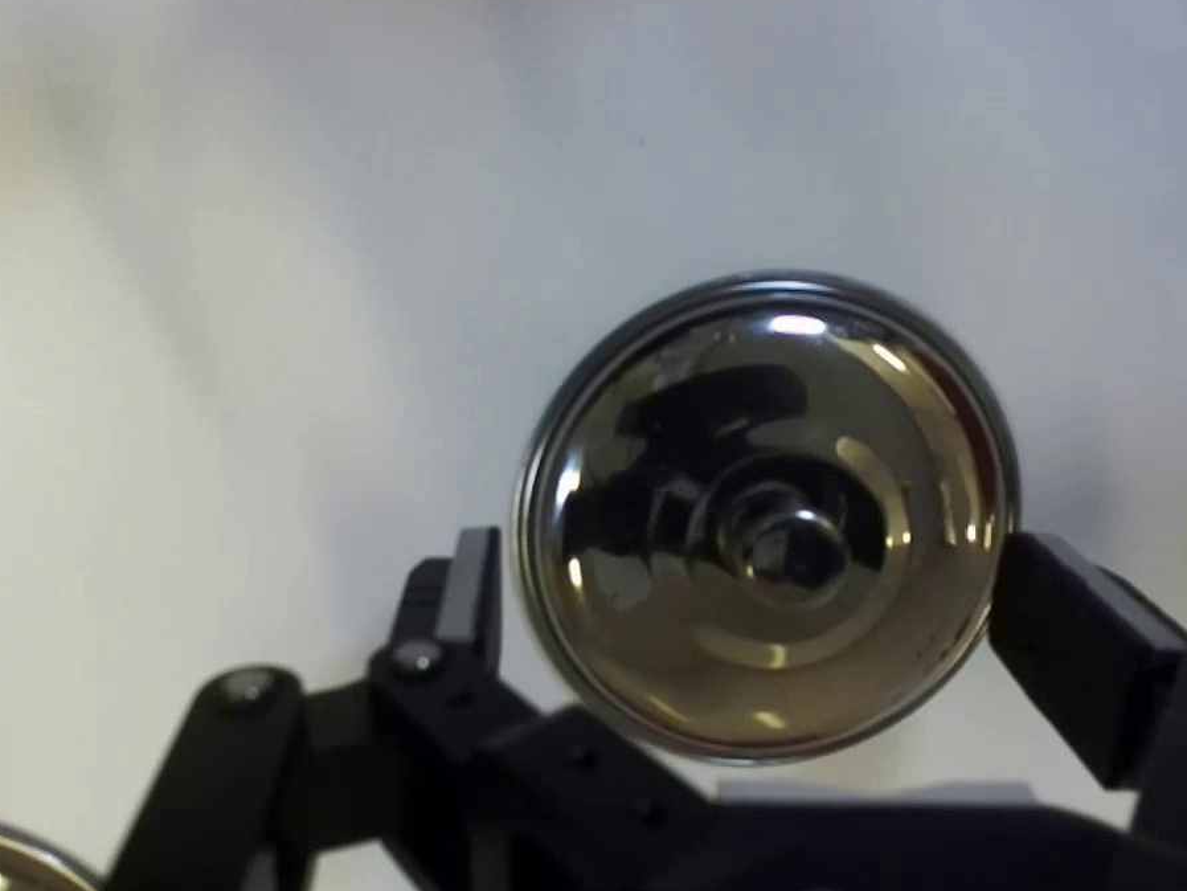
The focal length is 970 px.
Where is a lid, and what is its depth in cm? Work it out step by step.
Location: (765, 501)
Opposite edges: (690, 753), (836, 279)
Size in the image = sqrt((836 - 690)^2 + (753 - 279)^2) = 496 px
True size ≈ 9.2 cm
Depth = focal length * true size / size in the image = 970 * 9.2 / 496 = 18.0 cm
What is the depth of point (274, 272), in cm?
16.8
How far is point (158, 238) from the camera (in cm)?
16.6
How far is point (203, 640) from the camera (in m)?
0.181
